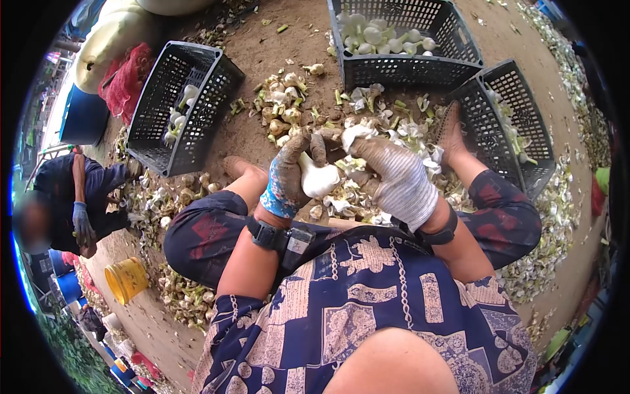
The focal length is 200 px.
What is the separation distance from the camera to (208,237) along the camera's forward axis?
0.31 metres

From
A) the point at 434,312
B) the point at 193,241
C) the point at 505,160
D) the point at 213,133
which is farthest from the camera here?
the point at 213,133

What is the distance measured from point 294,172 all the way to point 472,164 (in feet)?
1.71

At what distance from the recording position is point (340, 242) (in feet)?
1.05

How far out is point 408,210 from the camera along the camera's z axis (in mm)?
223

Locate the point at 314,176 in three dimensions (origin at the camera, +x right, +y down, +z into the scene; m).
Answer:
(-0.005, -0.029, 0.258)

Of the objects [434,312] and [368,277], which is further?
[368,277]

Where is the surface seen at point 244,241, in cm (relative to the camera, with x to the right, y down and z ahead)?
(-11.2, 6.5, 28.9)

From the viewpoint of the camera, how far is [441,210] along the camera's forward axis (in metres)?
0.23

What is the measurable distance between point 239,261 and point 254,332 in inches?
4.46

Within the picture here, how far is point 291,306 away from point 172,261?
0.24m

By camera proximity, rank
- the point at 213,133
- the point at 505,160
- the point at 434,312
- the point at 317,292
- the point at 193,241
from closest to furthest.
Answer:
the point at 434,312 < the point at 317,292 < the point at 193,241 < the point at 505,160 < the point at 213,133

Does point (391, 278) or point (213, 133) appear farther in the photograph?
point (213, 133)

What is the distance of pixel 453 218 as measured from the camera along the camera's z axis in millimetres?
233

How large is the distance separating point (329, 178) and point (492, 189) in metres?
0.45

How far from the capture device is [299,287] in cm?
23.6

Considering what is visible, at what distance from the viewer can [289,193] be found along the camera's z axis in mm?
270

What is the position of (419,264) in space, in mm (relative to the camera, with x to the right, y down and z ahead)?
(146, 94, 253)

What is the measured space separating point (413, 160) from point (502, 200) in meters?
0.38

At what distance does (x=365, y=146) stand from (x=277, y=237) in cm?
17.9

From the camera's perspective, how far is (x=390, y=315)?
191mm

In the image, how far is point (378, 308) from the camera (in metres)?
0.21
